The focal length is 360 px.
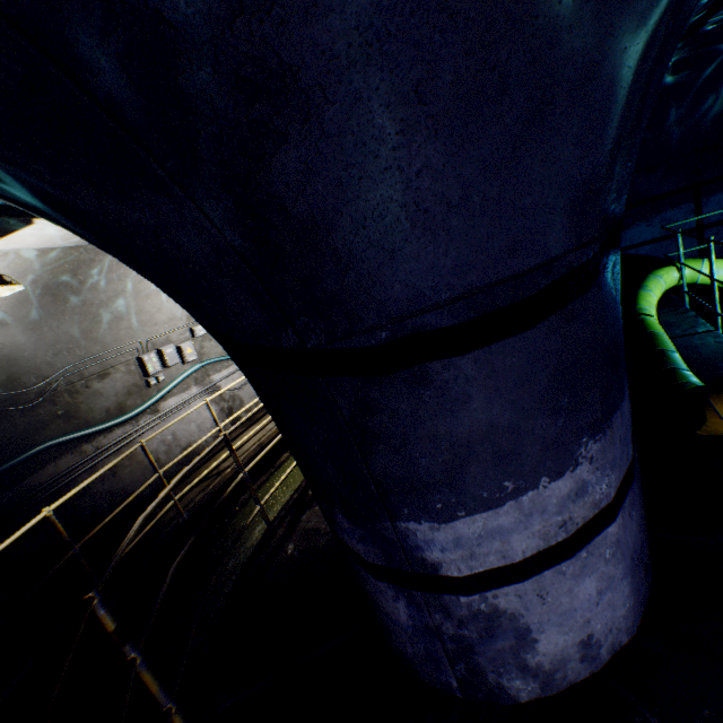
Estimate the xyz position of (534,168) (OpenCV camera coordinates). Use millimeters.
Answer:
(537, -597, 1120)

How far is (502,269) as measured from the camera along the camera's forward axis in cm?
126

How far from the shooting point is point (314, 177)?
982 millimetres

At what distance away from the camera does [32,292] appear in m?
4.52

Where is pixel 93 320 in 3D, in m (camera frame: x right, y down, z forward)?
(-4.11, -0.63, 5.54)

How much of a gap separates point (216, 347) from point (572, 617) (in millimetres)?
7623

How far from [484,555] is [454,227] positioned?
4.79ft

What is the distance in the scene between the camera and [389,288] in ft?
3.98

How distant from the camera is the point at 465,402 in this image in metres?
1.43

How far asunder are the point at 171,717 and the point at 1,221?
3.89m

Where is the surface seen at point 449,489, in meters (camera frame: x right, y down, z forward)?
(0.38, 0.56, 1.57)

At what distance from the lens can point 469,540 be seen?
1658 millimetres

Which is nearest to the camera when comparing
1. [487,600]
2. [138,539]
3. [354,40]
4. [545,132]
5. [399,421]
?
[354,40]

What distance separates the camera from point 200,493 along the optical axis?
5684mm

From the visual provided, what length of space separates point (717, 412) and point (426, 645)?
2.64 metres

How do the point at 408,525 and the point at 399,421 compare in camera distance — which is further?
the point at 408,525

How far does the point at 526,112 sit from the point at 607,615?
2420 millimetres

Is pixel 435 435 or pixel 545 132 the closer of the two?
pixel 545 132

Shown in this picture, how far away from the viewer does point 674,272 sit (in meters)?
5.84

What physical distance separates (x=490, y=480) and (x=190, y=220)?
1513 millimetres

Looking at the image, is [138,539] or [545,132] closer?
[545,132]

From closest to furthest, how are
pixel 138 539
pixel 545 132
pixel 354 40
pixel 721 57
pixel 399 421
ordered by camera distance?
pixel 354 40, pixel 545 132, pixel 399 421, pixel 138 539, pixel 721 57

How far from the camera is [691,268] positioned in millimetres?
5316
